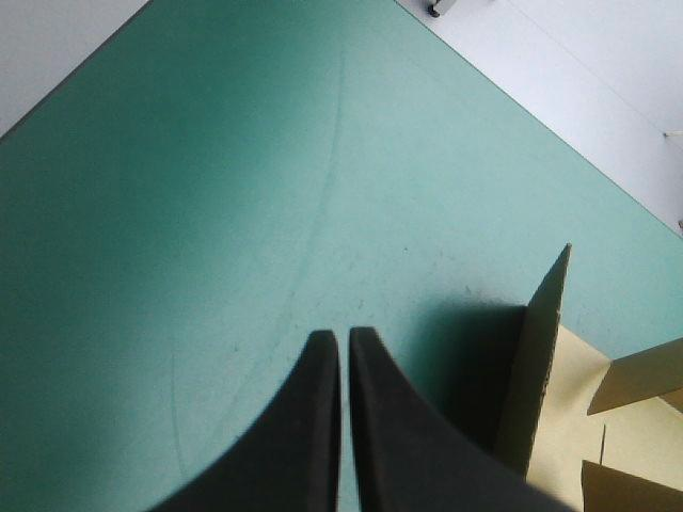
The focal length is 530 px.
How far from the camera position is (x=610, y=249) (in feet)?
1.866

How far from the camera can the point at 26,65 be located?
348 mm

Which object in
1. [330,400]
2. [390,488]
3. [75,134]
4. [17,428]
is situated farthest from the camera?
[75,134]

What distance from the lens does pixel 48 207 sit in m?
0.321

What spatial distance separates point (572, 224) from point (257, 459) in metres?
0.547

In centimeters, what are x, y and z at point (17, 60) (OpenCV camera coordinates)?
(-20.7, -11.0, 34.5)

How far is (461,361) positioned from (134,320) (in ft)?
0.818

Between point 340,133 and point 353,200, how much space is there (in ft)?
0.200

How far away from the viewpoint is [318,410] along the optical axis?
8.3 cm

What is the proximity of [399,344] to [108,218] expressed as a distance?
0.224m

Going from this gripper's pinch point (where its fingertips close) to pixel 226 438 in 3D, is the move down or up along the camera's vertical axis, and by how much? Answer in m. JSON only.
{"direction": "down", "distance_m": 0.095}

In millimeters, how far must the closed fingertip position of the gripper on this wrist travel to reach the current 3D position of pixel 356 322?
273

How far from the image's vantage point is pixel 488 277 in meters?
0.470

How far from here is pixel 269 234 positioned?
38.3 cm

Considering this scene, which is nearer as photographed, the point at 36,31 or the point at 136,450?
the point at 136,450

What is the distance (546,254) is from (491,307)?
10.2cm

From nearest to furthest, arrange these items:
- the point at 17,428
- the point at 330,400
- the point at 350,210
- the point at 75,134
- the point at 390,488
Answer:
the point at 390,488 → the point at 330,400 → the point at 17,428 → the point at 75,134 → the point at 350,210

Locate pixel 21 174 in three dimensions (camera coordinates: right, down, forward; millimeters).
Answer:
(-190, -33, 321)

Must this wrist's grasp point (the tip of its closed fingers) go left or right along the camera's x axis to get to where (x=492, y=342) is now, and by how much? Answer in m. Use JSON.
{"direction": "right", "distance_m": 0.128}

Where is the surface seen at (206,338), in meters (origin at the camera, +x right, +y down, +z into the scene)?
(-0.083, 0.069, 0.336)

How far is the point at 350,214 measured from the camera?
0.423m

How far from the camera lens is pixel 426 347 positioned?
412 millimetres

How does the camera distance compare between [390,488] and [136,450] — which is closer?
[390,488]

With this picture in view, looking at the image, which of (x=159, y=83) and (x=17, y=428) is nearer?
(x=17, y=428)

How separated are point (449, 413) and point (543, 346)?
0.088 metres

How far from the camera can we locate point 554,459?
43.1 centimetres

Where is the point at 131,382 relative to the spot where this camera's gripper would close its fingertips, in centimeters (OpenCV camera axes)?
(-12.0, 5.7, 18.7)
